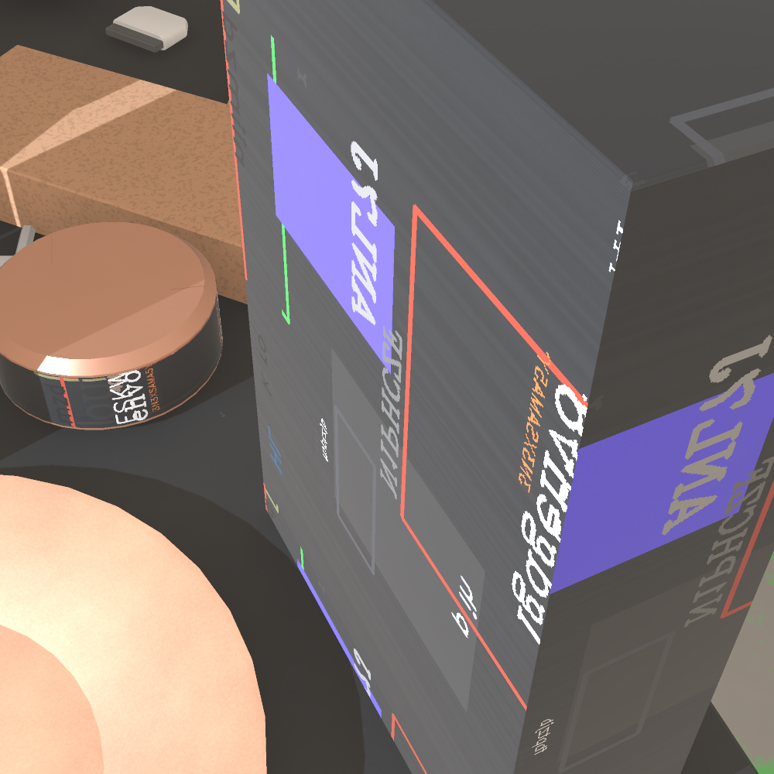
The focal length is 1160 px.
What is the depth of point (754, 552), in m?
0.230
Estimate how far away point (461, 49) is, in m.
0.168
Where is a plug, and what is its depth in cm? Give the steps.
Pixel: (148, 28)
Endpoints: (118, 17), (180, 39)
Span in pixels = √((180 - 118)² + (39 - 17)²) = 66 px
Actual span ≈ 3.7 cm
Distance = focal length × actual span / span in pixels = 1160 × 3.7 / 66 = 65.0 cm
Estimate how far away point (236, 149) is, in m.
0.290
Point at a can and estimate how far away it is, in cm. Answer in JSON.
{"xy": [107, 325], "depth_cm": 40.6}
